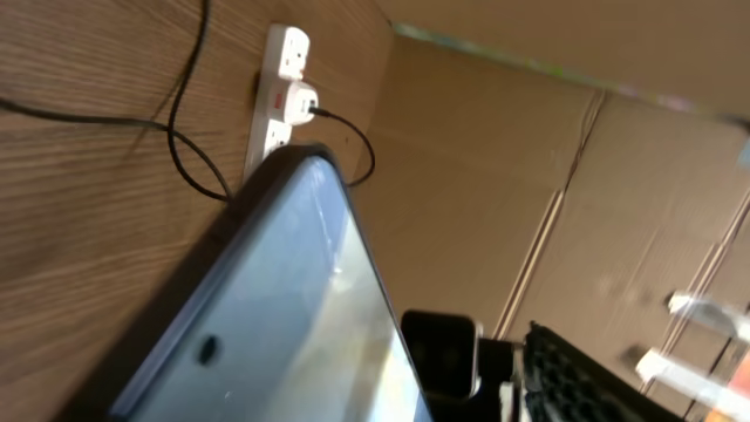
What is the current distance between the fingertips and the phone near <264, 340>?
1.9 inches
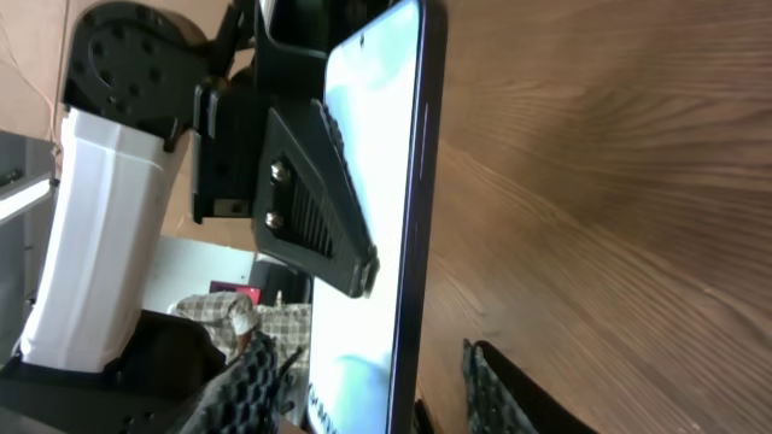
What is the current distance between the fingertips and the phone?
3.1 inches
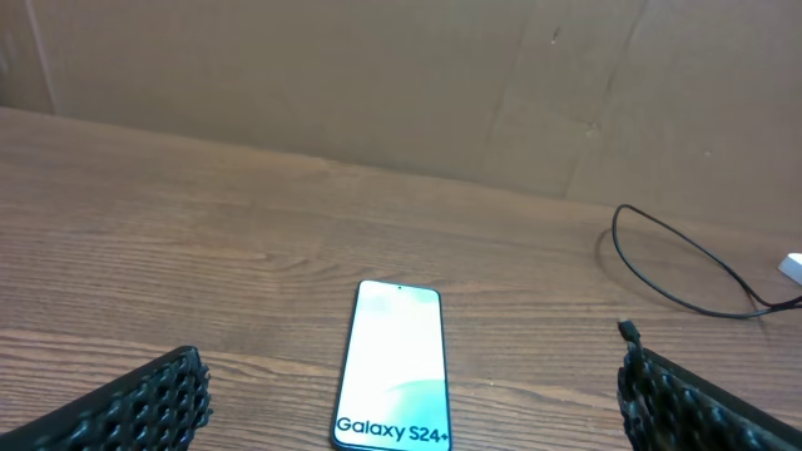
What is the current distance between the fingertips and the phone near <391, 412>?
7.4 inches
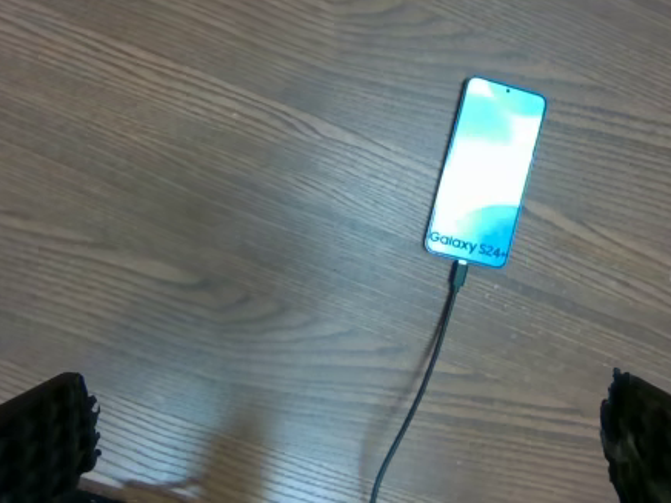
What is the current distance between the fingertips and the phone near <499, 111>?
15.3 inches
